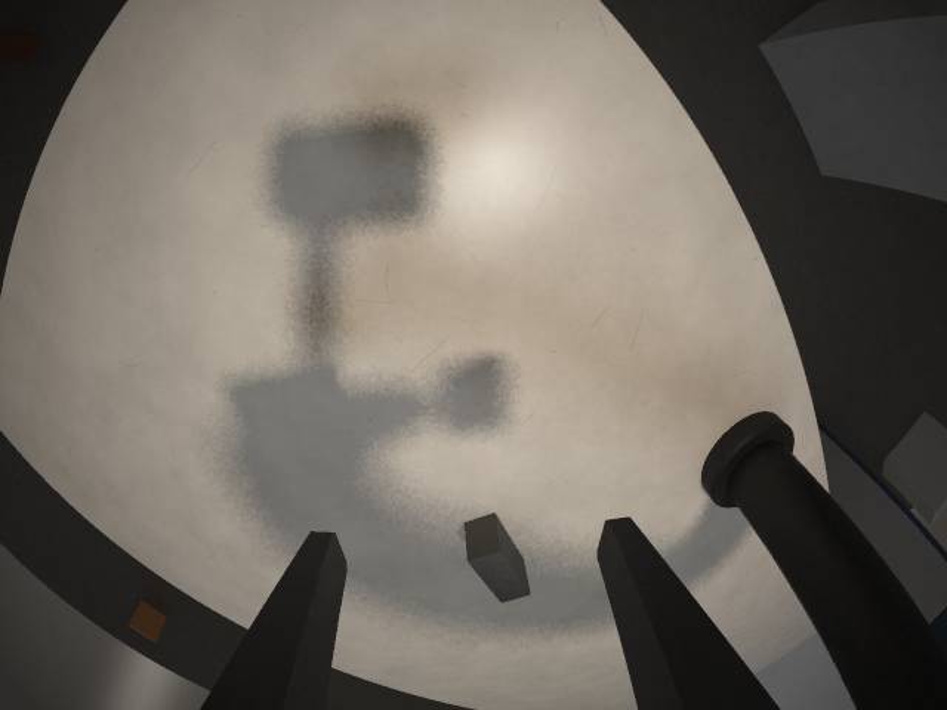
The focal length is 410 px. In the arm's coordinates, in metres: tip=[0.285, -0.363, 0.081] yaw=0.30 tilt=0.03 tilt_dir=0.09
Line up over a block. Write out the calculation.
Block: pixel (496, 558)
Going straight down, the gripper lands at: (455, 342)
Offset right in the image ≈ 0.020 m
Offset up in the image ≈ -0.145 m
Image right, in the arm's axes = (cos(yaw), sin(yaw)) = (cos(0.30), sin(0.30)) = (0.955, 0.296)
Image up, in the arm's axes = (-sin(yaw), cos(yaw)) = (-0.296, 0.955)
Move = offset right × image right + offset up × image up = 0.020 × (0.955, 0.296) + (-0.145) × (-0.296, 0.955) = (0.062, -0.133) m
New position = tip + move = (0.285, -0.363) + (0.062, -0.133) = (0.347, -0.496) m
Length of the move = √(0.062² + (-0.133)²) = 0.147 m
Already lined up (within 0.02 m)? 0.147 ≥ 0.02, so no
